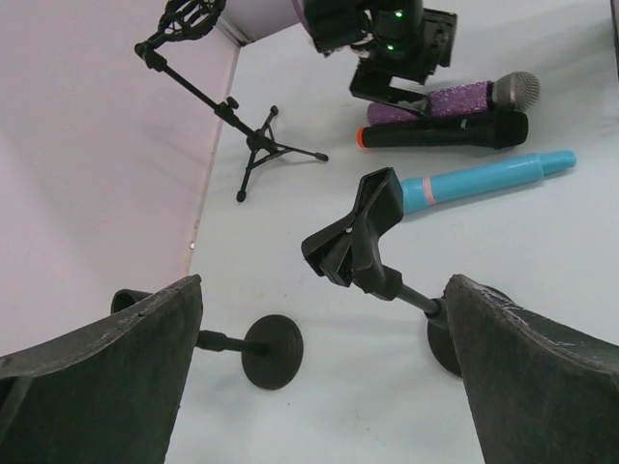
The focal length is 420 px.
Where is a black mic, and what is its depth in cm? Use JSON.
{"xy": [496, 130], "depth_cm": 51.8}
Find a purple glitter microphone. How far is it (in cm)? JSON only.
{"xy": [510, 94], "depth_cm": 51.3}
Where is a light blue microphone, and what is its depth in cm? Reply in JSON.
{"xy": [427, 190], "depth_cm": 54.3}
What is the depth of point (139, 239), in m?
0.757
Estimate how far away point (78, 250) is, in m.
0.666
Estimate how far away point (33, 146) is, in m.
0.625
